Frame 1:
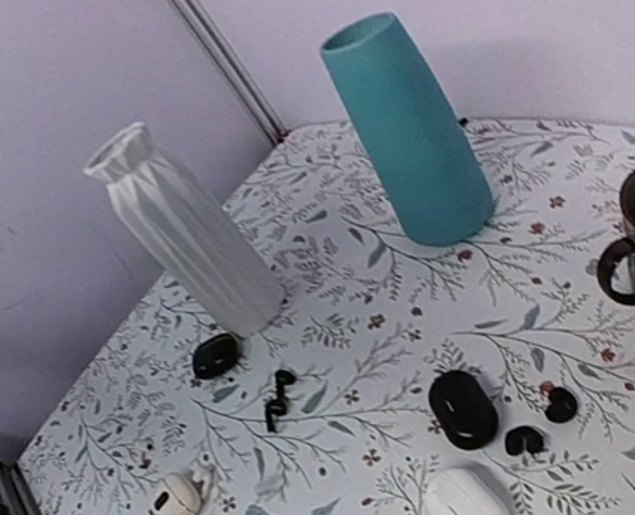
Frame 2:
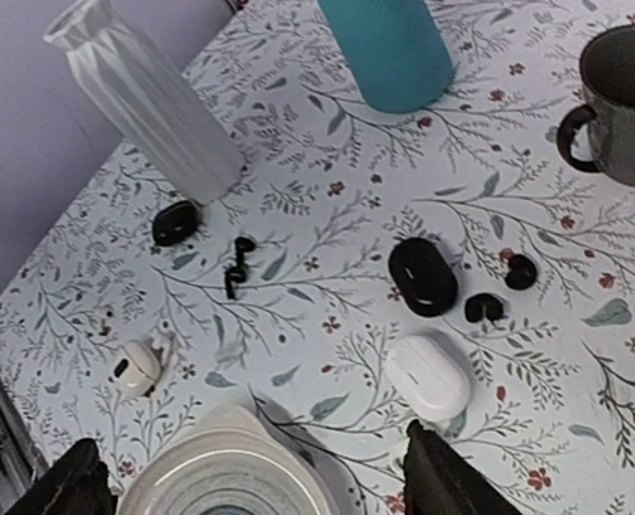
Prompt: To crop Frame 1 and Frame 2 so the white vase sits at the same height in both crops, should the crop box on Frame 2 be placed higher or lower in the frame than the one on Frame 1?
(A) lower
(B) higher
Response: (B) higher

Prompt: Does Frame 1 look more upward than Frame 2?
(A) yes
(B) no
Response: (A) yes

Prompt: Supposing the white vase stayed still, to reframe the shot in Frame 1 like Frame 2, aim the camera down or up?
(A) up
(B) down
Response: (B) down

